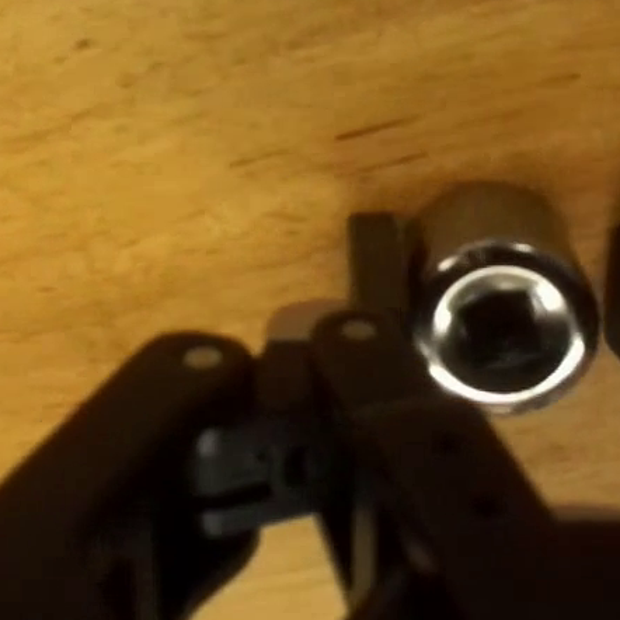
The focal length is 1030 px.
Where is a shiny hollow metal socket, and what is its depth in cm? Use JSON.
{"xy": [505, 327], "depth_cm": 14.9}
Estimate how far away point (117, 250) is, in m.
0.174
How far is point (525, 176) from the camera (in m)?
0.165
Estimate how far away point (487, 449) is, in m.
0.095
